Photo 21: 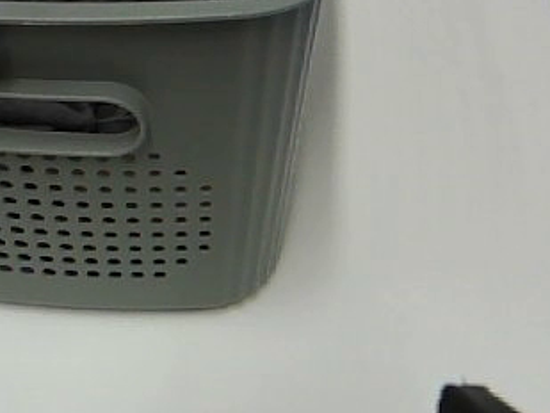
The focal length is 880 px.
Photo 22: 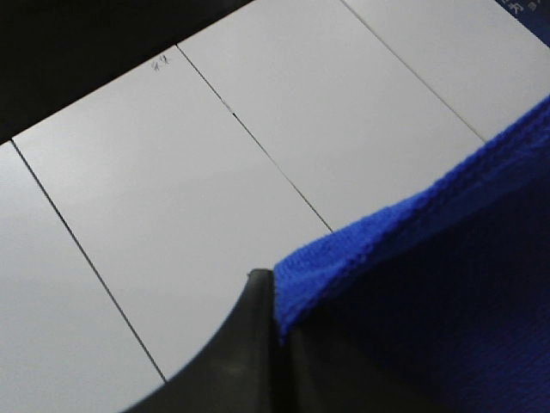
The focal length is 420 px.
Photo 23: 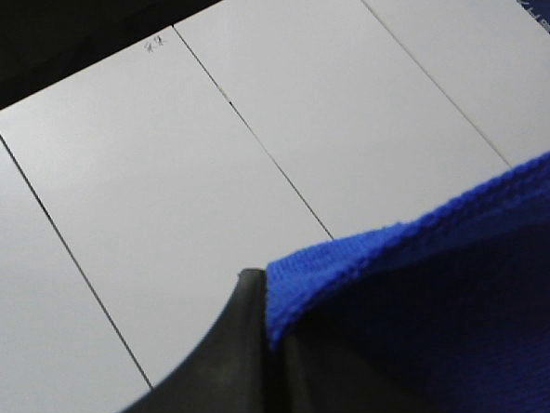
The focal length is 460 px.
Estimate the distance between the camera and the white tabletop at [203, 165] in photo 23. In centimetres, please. 86.0 centimeters
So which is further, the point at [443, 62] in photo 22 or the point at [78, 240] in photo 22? the point at [443, 62] in photo 22
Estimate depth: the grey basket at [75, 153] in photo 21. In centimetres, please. 32.5 centimeters
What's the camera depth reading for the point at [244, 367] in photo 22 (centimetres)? 7.1 centimeters
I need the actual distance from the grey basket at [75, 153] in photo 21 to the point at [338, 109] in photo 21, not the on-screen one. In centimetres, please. 24.8 centimeters
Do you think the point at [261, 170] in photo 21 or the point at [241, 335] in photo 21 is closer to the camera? the point at [261, 170] in photo 21
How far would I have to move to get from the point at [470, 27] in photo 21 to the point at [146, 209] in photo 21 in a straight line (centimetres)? 32.7 centimeters
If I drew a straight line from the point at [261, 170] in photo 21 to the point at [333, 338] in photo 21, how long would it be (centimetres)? 11.2 centimeters
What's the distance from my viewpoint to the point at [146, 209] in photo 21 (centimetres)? 36.3 centimeters
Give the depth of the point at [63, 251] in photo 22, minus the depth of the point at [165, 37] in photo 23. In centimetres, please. -16.1 centimeters
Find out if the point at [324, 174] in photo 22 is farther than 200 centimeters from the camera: nope
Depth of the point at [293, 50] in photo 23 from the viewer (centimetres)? 96.3 centimeters
